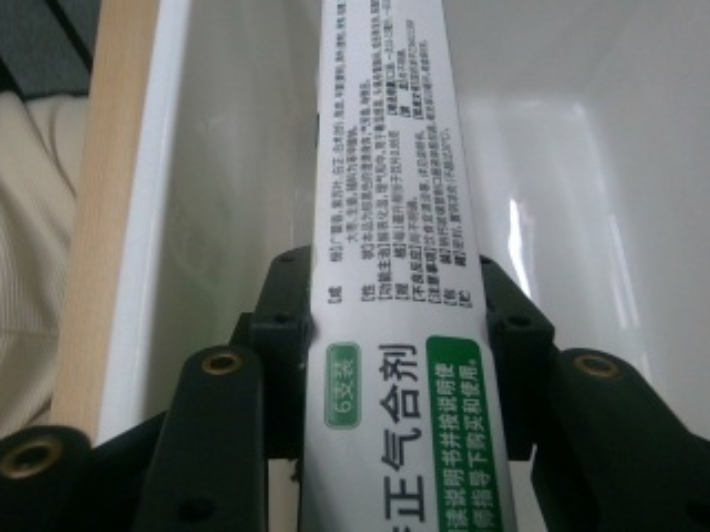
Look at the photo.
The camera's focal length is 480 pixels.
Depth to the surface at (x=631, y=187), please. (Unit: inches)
Roughly 9.0 inches.
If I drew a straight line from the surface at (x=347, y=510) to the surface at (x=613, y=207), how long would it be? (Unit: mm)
Roughly 220 millimetres.
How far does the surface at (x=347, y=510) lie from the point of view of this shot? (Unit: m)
Roughly 0.064 metres.
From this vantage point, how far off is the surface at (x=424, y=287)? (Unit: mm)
Roughly 79 millimetres.
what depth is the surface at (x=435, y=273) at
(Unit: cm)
Roughly 8.0 centimetres.
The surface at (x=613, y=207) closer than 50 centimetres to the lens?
Yes.
